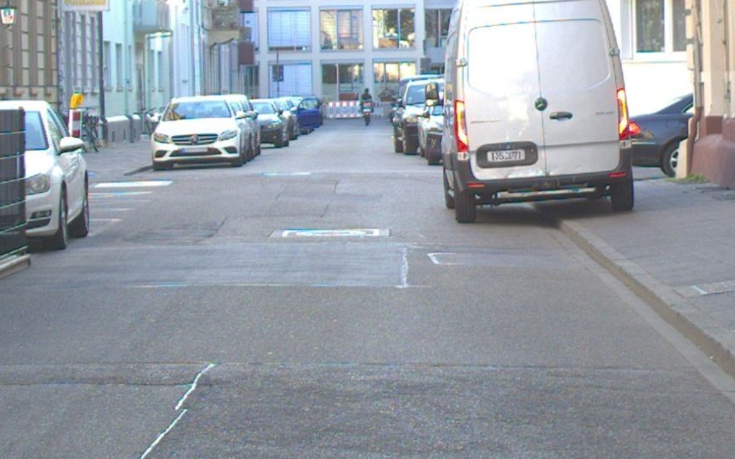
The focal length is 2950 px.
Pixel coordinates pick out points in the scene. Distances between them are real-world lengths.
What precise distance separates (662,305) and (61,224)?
7.70m

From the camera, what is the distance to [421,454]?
12960 mm

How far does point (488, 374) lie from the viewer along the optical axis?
659 inches

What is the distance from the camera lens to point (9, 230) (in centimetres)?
2309

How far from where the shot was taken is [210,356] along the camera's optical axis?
17.6 metres

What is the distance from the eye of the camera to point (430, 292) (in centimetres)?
2277

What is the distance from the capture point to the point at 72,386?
1579 centimetres

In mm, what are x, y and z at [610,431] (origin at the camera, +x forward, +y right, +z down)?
(13907, 1143, 947)

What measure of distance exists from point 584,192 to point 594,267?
5424 mm

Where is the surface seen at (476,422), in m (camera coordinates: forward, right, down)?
(14.13, 0.52, 0.92)

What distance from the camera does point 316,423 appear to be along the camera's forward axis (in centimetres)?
1393

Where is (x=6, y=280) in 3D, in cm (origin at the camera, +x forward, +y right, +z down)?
(2346, -286, 40)

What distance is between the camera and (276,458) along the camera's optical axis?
500 inches

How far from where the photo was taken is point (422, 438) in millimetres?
13548
